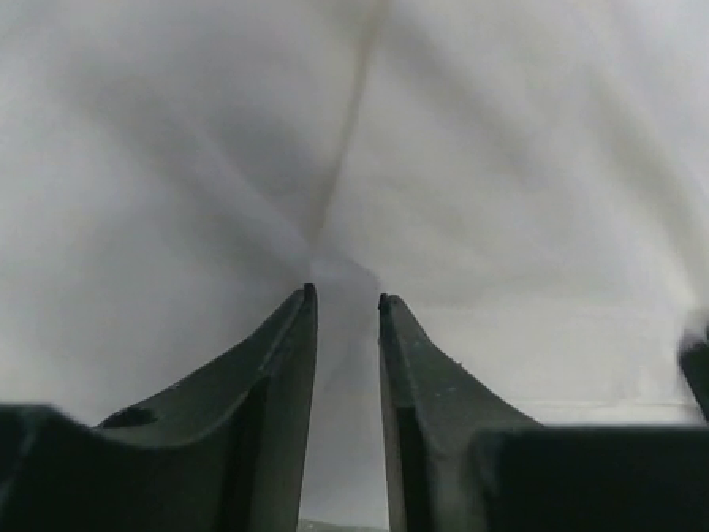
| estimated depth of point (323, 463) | 20.3 cm. |
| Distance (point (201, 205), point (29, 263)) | 4.1 cm. |
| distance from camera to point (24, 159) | 13.0 cm. |
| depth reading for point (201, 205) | 14.7 cm. |
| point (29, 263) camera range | 14.3 cm. |
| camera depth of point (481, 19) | 14.3 cm. |
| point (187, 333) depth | 16.5 cm. |
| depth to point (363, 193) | 15.8 cm. |
